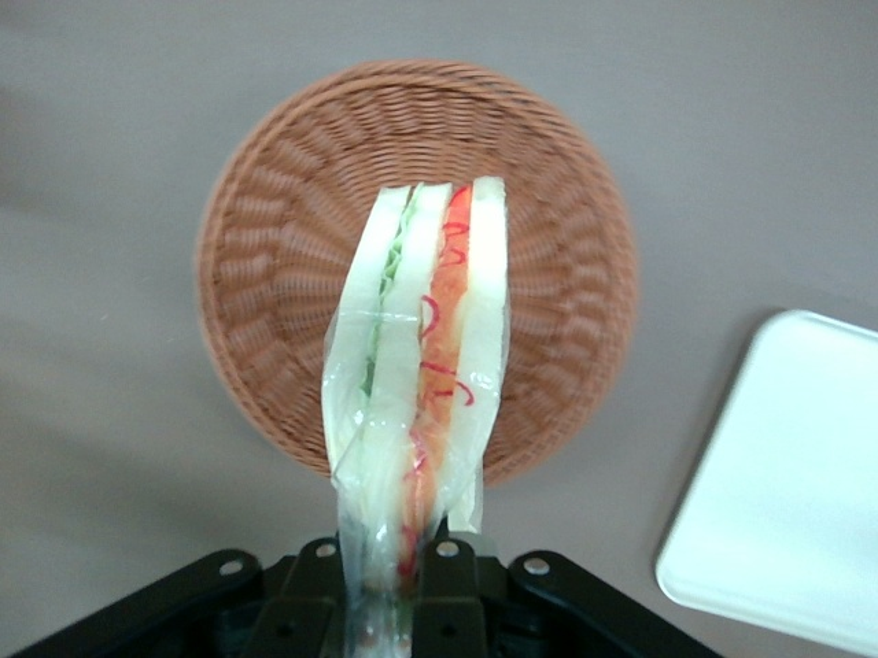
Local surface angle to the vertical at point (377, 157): 86 deg
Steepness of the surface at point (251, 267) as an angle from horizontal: 57 deg
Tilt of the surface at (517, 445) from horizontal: 57 deg
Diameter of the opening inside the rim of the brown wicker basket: 0.27 m
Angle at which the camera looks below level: 79 deg
